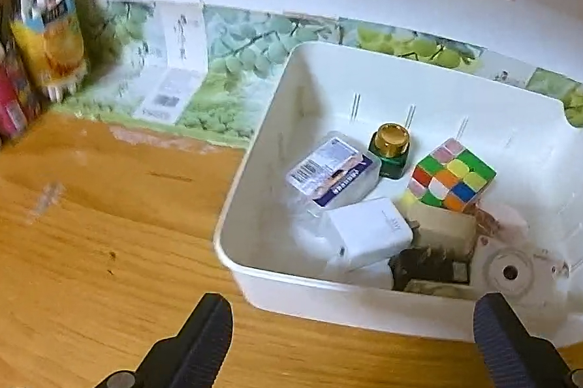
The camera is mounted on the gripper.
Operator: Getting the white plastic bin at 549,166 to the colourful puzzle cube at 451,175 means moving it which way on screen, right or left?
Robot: left
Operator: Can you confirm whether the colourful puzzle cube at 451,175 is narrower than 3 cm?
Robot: nope
